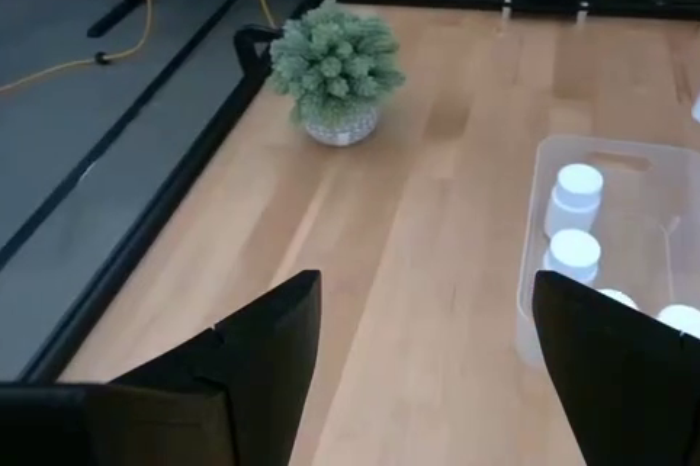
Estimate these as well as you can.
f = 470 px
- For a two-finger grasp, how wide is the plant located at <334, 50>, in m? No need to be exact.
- In reality, the plant located at <334, 50> is 0.14 m wide.
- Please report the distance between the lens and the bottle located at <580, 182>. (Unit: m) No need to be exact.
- Seen from the camera, the bottle located at <580, 182> lies at a depth of 0.40 m.
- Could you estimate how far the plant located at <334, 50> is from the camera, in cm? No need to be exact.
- Looking through the camera, the plant located at <334, 50> is about 49 cm away.
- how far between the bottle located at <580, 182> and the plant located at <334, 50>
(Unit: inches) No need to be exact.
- In the real scene, the bottle located at <580, 182> and the plant located at <334, 50> are separated by 11 in, point to point.
